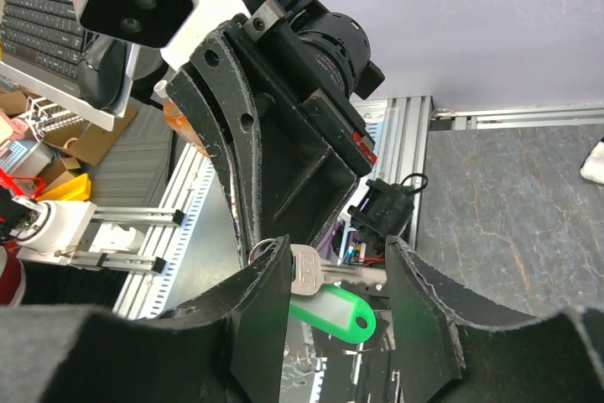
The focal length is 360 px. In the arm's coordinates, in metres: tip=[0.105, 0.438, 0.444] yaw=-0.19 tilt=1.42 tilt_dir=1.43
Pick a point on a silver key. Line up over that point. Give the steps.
Silver key: at (315, 272)
Where the gripper would land: (430, 361)
Gap right in the picture ≈ -0.012 m
Gap up in the picture ≈ -0.010 m, after correcting for the viewing angle (in raw pixels, the point is above the landing spot)
Picture right, in the arm's axes = (cos(yaw), sin(yaw)) = (cos(-0.19), sin(-0.19)) = (0.982, -0.189)
Picture up, in the arm's axes = (-sin(yaw), cos(yaw)) = (0.189, 0.982)
Move = gap right × picture right + gap up × picture up = -0.012 × (0.982, -0.189) + (-0.010) × (0.189, 0.982) = (-0.014, -0.008) m
Target = tip + move = (0.105, 0.438) + (-0.014, -0.008) = (0.091, 0.430) m
Length of the move = √((-0.014)² + (-0.008)²) = 0.016 m
Lined up to begin with (within 0.02 m)? 0.016 < 0.02, so yes
